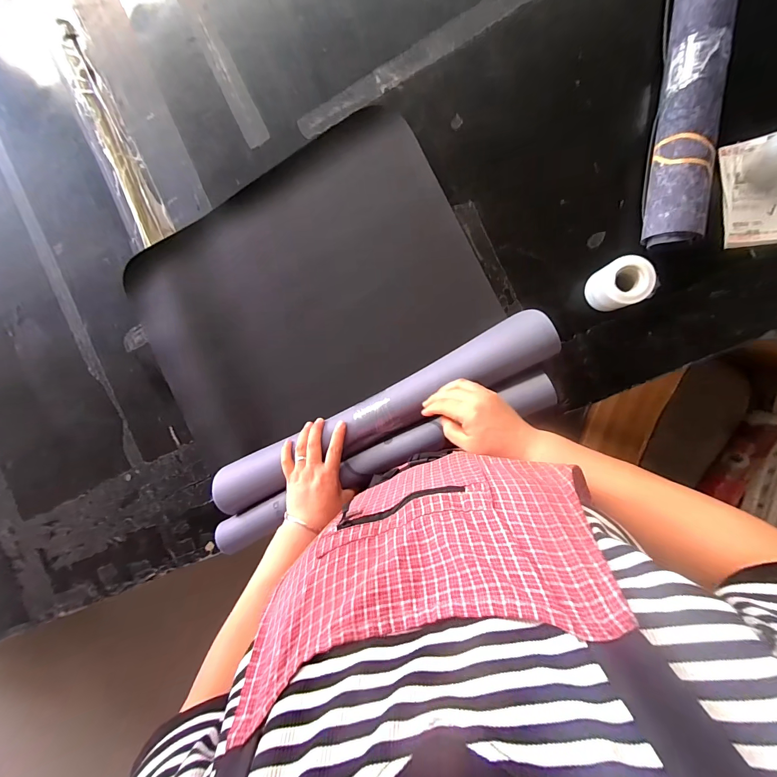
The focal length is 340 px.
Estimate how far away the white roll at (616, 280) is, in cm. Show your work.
Endpoints: (583, 295), (655, 271)
Physical span ≈ 10.6 cm
Span in pixels = √((655 − 583)² + (295 − 271)²) = 76 px
Depth = focal length × physical span ÷ span in pixels = 340 × 10.6 ÷ 76 = 47.4 cm
